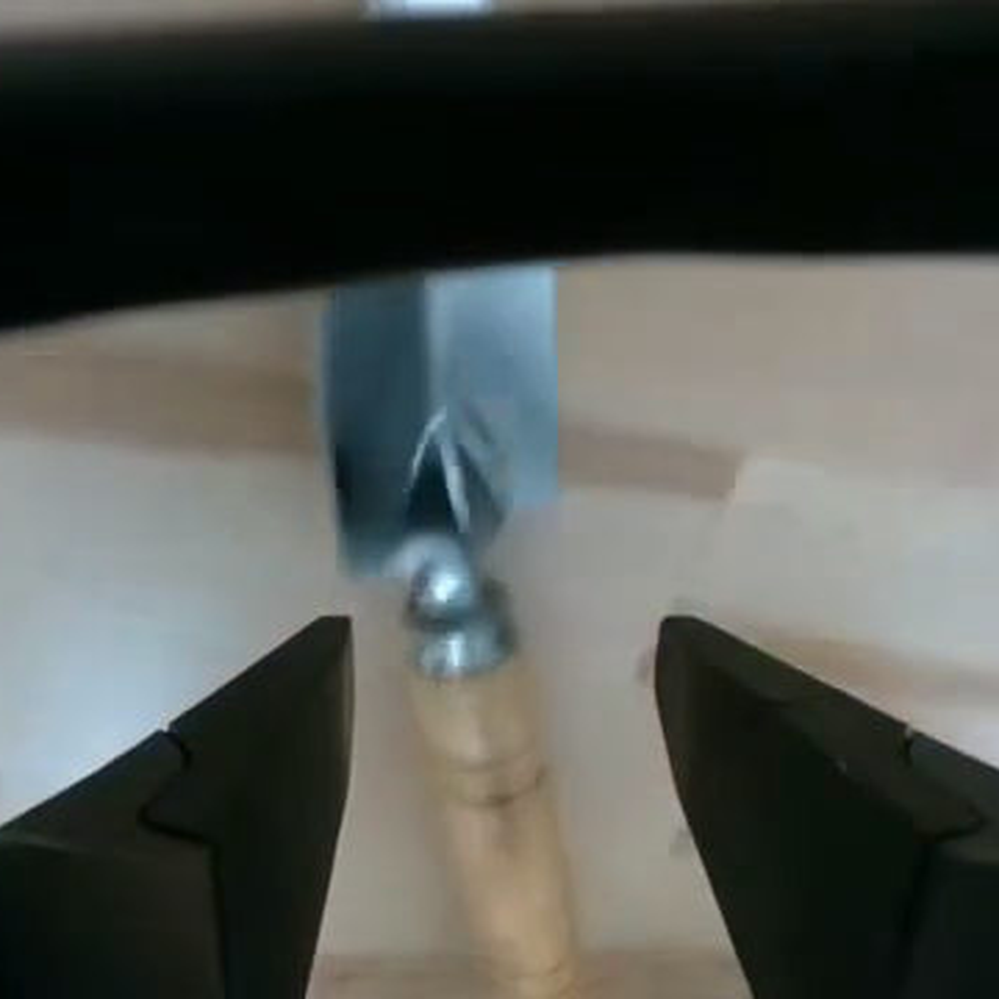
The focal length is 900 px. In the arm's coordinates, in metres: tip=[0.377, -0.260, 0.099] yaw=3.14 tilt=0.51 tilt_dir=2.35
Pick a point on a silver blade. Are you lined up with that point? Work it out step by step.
Silver blade: at (431, 417)
Where the gripper would land: (434, 530)
Offset right in the picture ≈ 0.001 m
Offset up in the picture ≈ 0.017 m
Picture right, in the arm's axes = (cos(yaw), sin(yaw)) = (cos(3.14), sin(3.14)) = (-1.000, 0.002)
Picture up, in the arm's axes = (-sin(yaw), cos(yaw)) = (-0.002, -1.000)
Move = offset right · picture right + offset up · picture up = 0.001 · (-1.000, 0.002) + 0.017 · (-0.002, -1.000) = (-0.001, -0.017) m
Goal = tip + move = (0.377, -0.260) + (-0.001, -0.017) = (0.376, -0.277) m
Length of the move = √((-0.001)² + (-0.017)²) = 0.017 m
Lined up (within 0.02 m)? 0.017 < 0.02, so yes
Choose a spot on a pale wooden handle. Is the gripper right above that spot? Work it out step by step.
Pale wooden handle: at (484, 817)
Where the gripper would land: (434, 530)
Offset right in the picture ≈ 0.004 m
Offset up in the picture ≈ -0.060 m
Picture right, in the arm's axes = (cos(yaw), sin(yaw)) = (cos(3.14), sin(3.14)) = (-1.000, 0.002)
Picture up, in the arm's axes = (-sin(yaw), cos(yaw)) = (-0.002, -1.000)
Move = offset right · picture right + offset up · picture up = 0.004 · (-1.000, 0.002) + (-0.060) · (-0.002, -1.000) = (-0.004, 0.060) m
Goal = tip + move = (0.377, -0.260) + (-0.004, 0.060) = (0.373, -0.200) m
Length of the move = √((-0.004)² + 0.060²) = 0.060 m
Lined up (within 0.02 m)? 0.060 ≥ 0.02, so no
